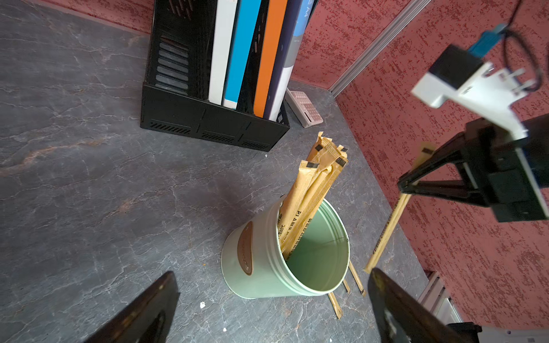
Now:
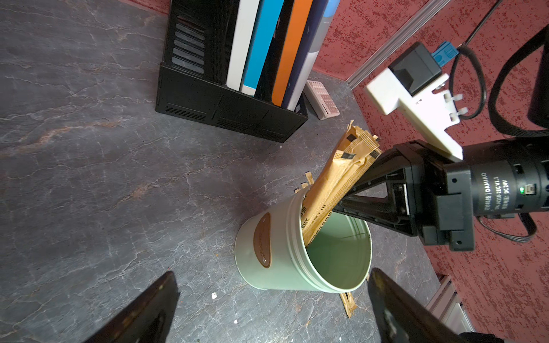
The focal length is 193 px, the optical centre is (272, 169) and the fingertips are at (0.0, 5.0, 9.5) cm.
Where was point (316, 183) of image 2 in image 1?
[290, 191]
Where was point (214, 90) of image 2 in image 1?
[196, 105]
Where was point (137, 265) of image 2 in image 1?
[124, 279]
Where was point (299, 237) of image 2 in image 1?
[276, 245]
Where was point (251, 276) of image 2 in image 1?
[236, 284]
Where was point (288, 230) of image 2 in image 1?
[267, 238]
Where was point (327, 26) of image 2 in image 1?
[298, 43]
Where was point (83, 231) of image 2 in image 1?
[68, 248]
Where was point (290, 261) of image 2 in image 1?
[270, 268]
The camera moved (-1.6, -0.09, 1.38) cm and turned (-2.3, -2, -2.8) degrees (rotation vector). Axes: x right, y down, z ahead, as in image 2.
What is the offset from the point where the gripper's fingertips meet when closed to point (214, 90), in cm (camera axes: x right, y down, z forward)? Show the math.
In image 1: (196, 105)
Lens distortion: small
Without the rotation = (196, 105) rotated by (2.3, 2, 2.8) degrees = (206, 94)
Disparity in x = 206 - 214 = -8 px, too small to triangulate
Depth ≈ 28.5 cm
Right of the camera ≈ -8.6 cm
Down from the camera ≈ -11.0 cm
Offset = (right, down, depth) - fingertips = (-8.6, -11.0, 28.5) - (0.0, 5.0, 9.5) = (-8.6, -16.0, 19.0) cm
If I closed now, would that point be between the fingertips? no
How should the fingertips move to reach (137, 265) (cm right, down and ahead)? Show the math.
In image 1: (124, 279)
Lens distortion: small
Without the rotation = (124, 279) rotated by (2.3, 2, 2.8) degrees = (133, 260)
Disparity in y = 260 - 265 = -5 px, too small to triangulate
Depth ≈ 22.4 cm
Right of the camera ≈ -15.7 cm
Down from the camera ≈ 10.4 cm
Offset = (right, down, depth) - fingertips = (-15.7, 10.4, 22.4) - (0.0, 5.0, 9.5) = (-15.7, 5.4, 12.9) cm
If I closed now, would that point be between the fingertips? no
